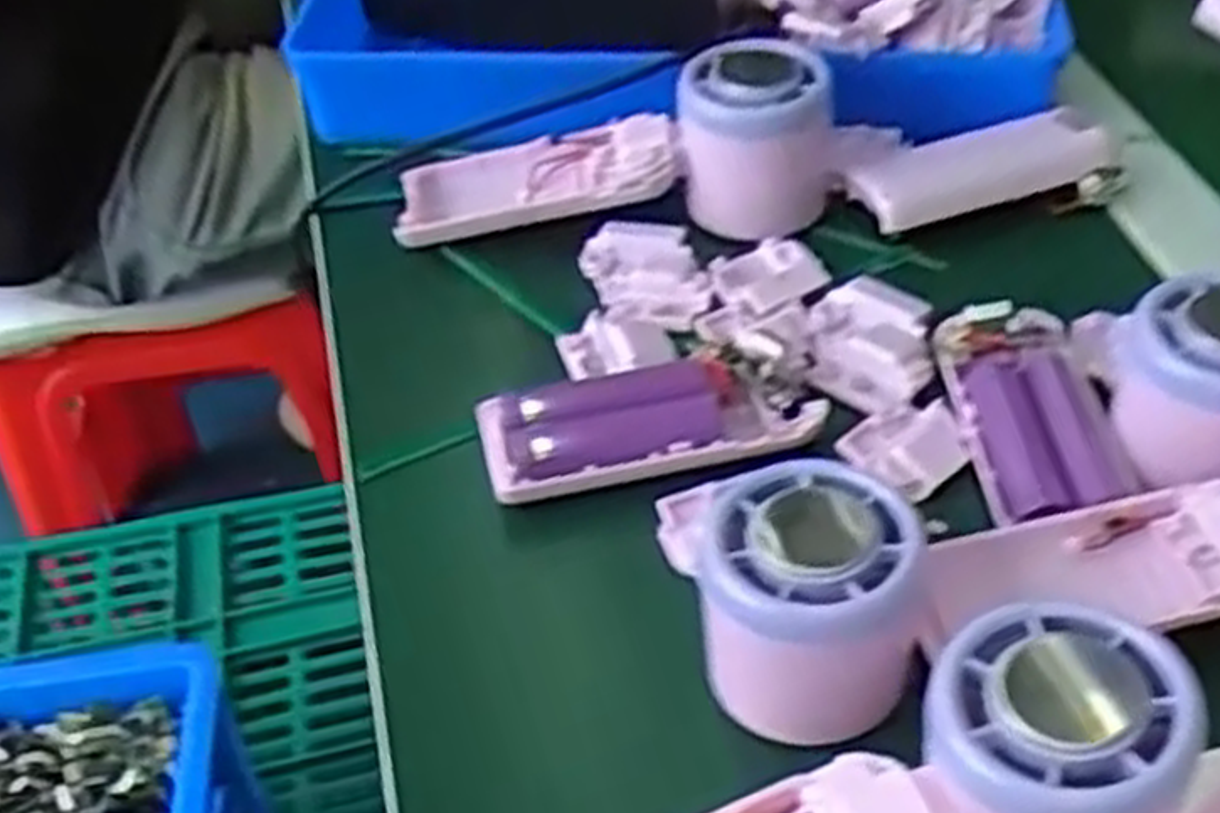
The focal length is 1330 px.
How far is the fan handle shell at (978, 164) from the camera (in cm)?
51.3
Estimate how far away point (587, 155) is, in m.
0.473
